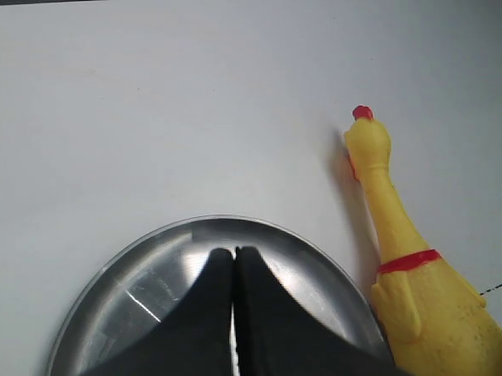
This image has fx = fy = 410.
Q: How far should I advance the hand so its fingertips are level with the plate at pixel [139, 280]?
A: About 172 mm.
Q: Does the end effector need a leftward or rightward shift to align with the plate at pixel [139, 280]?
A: Left, no doubt.
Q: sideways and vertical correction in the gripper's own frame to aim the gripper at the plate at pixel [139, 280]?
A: Go 71 mm left and 109 mm down.
